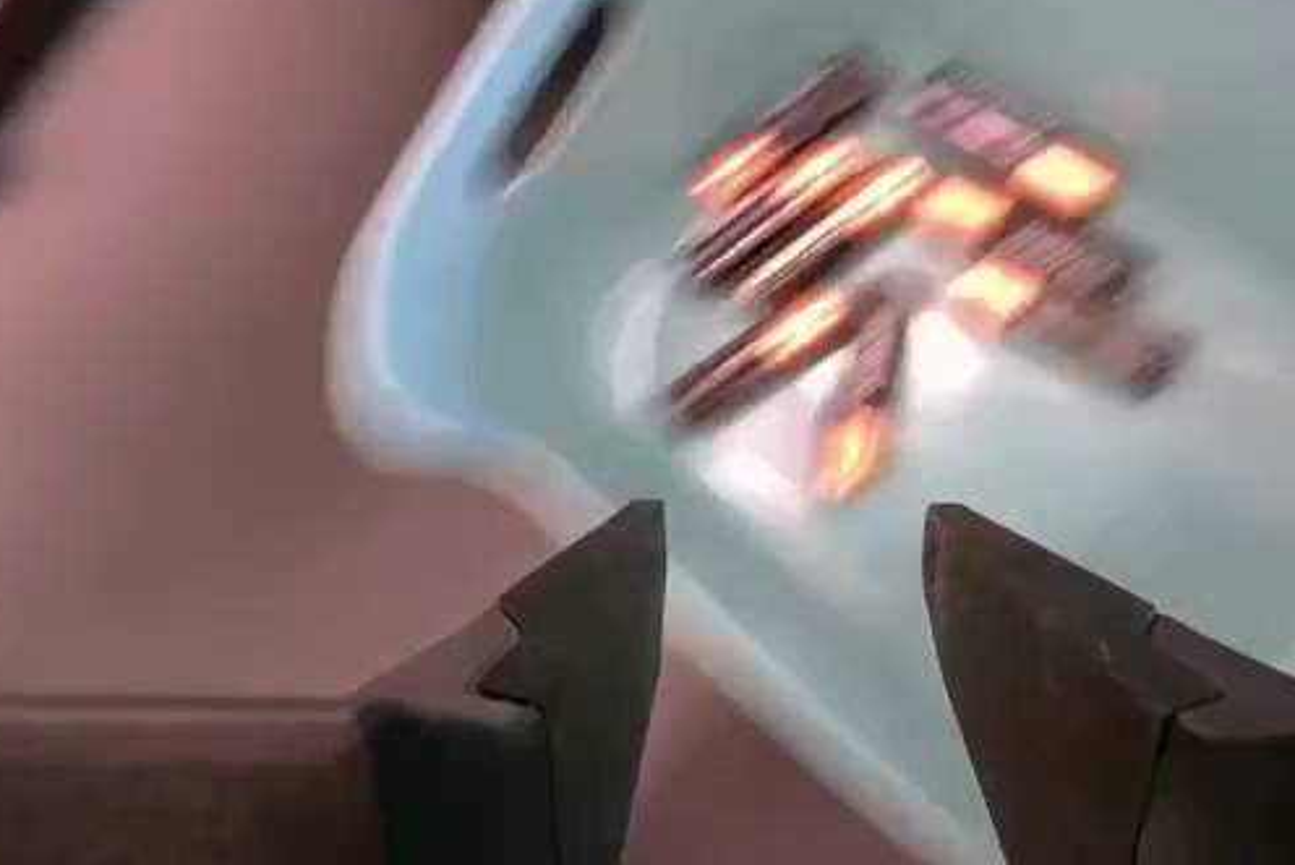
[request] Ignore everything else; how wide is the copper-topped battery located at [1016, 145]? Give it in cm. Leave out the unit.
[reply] 1.7
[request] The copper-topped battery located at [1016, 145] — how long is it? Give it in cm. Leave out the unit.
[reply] 5.1
